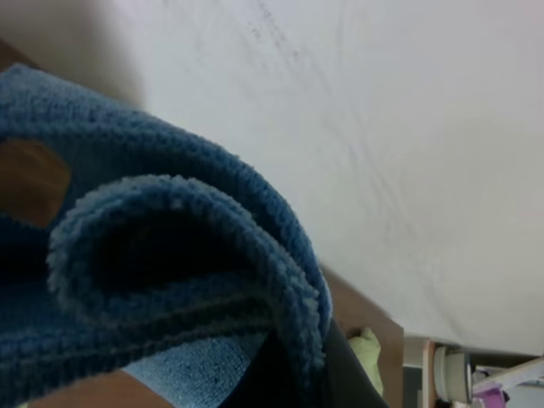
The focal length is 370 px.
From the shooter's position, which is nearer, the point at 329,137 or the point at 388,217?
the point at 329,137

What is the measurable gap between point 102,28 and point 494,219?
0.461 metres

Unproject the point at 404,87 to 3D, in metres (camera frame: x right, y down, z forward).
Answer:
(0.106, -0.093, 0.287)

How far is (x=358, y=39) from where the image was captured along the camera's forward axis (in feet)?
0.843

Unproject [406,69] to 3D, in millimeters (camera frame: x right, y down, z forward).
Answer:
(102, -102, 272)

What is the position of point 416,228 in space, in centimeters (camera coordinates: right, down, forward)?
(20.0, 3.4, 49.5)

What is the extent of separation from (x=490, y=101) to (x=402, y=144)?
0.278 feet

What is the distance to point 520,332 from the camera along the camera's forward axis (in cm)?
96.7

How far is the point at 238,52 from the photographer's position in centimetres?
27.9

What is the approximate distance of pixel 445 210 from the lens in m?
0.442

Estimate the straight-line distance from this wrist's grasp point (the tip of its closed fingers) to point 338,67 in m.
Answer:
0.236

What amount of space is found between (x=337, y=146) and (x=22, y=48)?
26.0cm

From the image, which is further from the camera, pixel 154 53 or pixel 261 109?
pixel 261 109

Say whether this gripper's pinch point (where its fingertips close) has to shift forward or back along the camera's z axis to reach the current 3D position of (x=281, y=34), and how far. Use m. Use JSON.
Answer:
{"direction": "forward", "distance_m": 0.167}

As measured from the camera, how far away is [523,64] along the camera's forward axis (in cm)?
24.9

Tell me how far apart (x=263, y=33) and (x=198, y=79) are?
0.234 feet

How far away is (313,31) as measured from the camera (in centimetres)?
25.6

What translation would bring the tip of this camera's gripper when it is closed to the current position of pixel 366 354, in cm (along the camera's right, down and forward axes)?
(16.5, 23.7, 55.6)

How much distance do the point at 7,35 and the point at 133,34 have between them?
0.253 ft

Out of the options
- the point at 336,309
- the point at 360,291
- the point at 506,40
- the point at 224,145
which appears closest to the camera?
the point at 506,40

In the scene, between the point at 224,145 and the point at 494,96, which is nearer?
the point at 494,96

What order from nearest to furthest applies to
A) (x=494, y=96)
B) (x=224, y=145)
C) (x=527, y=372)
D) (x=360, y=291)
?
(x=494, y=96)
(x=224, y=145)
(x=360, y=291)
(x=527, y=372)

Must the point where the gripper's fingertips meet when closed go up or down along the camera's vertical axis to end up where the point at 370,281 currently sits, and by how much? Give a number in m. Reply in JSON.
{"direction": "down", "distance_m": 0.119}

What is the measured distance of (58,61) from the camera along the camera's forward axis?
0.283 m

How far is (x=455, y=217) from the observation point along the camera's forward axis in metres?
0.453

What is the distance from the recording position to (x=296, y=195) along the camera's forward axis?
0.449 meters

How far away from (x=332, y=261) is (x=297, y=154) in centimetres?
30.3
